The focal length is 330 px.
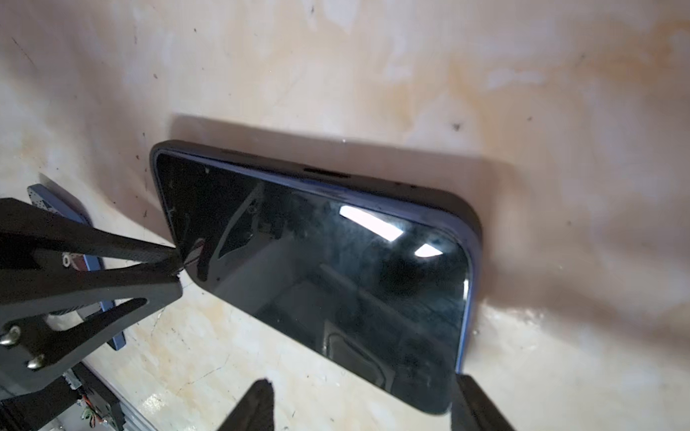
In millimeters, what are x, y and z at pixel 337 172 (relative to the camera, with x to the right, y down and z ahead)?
(-2, -14, 118)

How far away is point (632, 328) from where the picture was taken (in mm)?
85

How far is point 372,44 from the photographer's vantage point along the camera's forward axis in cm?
9.4

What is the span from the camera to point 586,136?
75mm

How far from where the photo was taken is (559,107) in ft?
0.249

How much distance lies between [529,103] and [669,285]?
0.054 m

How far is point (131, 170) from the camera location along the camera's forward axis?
0.642ft

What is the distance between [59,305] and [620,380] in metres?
0.207

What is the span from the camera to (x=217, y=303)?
203 millimetres

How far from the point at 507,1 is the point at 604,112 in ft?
0.105

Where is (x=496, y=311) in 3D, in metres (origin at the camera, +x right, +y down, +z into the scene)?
(0.049, 0.029, 0.105)

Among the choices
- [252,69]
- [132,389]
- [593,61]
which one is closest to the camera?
[593,61]

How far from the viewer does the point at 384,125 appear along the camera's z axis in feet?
0.332

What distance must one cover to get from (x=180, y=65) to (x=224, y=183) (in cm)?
4.9

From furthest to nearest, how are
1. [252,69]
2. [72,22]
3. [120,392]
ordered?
[120,392]
[72,22]
[252,69]

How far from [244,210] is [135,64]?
84 millimetres

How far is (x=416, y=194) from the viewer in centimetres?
10.1

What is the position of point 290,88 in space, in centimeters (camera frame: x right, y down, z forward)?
(-1.8, -4.0, 11.5)

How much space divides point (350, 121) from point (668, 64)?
7.7cm

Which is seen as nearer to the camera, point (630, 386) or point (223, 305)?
point (630, 386)

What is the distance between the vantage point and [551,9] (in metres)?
0.070

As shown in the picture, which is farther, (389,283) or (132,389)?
(132,389)

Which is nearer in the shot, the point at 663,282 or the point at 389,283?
the point at 663,282
